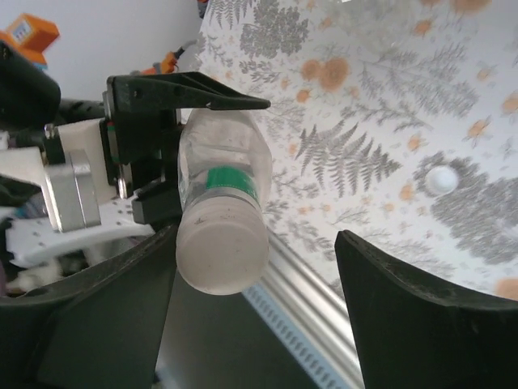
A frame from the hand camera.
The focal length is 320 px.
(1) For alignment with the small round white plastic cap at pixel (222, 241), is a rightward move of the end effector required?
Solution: No
